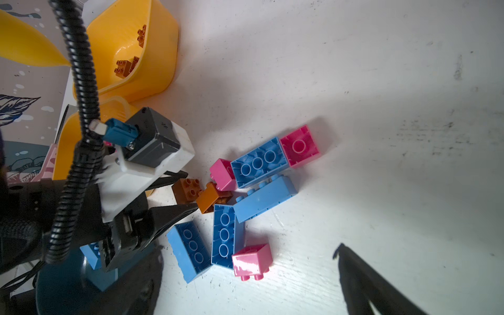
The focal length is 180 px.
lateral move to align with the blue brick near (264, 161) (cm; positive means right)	1.5
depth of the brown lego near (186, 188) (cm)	23.8
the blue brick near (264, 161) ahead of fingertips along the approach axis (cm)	11.3
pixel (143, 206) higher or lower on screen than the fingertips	higher
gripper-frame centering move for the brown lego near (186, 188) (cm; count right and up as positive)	-8.8, -5.5
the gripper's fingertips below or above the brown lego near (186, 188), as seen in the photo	below
